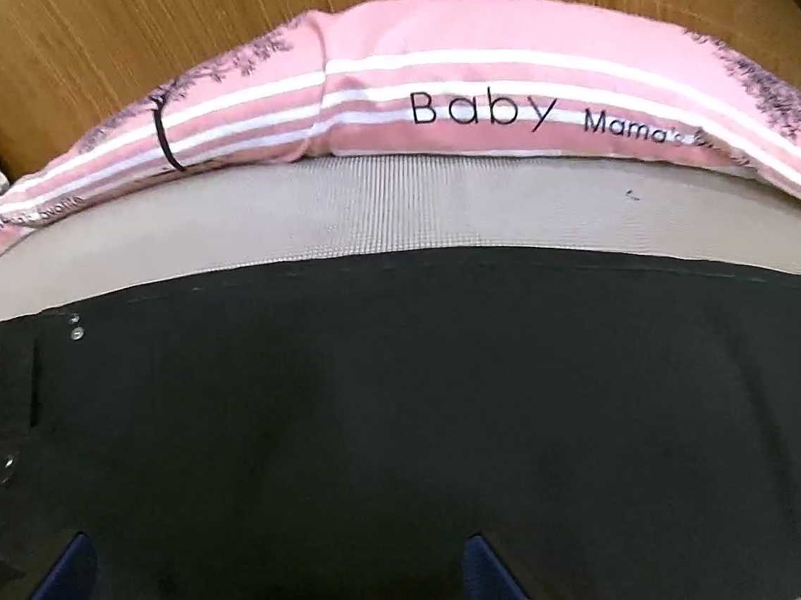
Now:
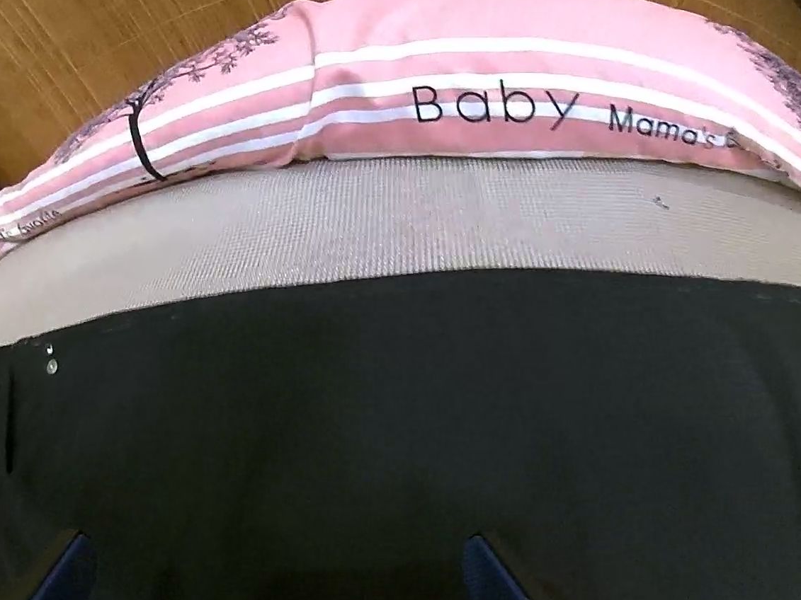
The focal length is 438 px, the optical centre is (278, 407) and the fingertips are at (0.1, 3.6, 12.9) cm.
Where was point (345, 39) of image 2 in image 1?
[354, 49]
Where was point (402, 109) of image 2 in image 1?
[401, 112]
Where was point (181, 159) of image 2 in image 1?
[200, 151]
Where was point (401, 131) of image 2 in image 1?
[400, 131]
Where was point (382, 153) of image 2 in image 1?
[383, 150]
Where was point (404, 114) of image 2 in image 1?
[403, 116]
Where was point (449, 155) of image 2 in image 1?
[442, 153]
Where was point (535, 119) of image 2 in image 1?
[517, 122]
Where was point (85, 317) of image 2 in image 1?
[107, 291]
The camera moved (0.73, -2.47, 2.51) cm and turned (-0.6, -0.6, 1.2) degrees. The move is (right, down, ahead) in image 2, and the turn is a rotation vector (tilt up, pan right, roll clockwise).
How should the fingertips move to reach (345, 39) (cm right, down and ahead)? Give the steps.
Match in image 1: (354, 49)
Lens distortion: too large to triangulate
Depth by eye ≈ 17.7 cm
Right of the camera ≈ 3.8 cm
Down from the camera ≈ -20.5 cm
From the fingertips = (right, down, depth) - fingertips = (3.8, -20.5, 17.7) - (0.1, 3.6, 12.9) = (3.7, -24.1, 4.8) cm
Between the fingers? no
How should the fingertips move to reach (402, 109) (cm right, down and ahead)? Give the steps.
Match in image 1: (401, 112)
Lens distortion: too large to triangulate
Depth by eye ≈ 19.0 cm
Right of the camera ≈ 6.7 cm
Down from the camera ≈ -16.2 cm
From the fingertips = (right, down, depth) - fingertips = (6.7, -16.2, 19.0) - (0.1, 3.6, 12.9) = (6.6, -19.8, 6.1) cm
Between the fingers? no
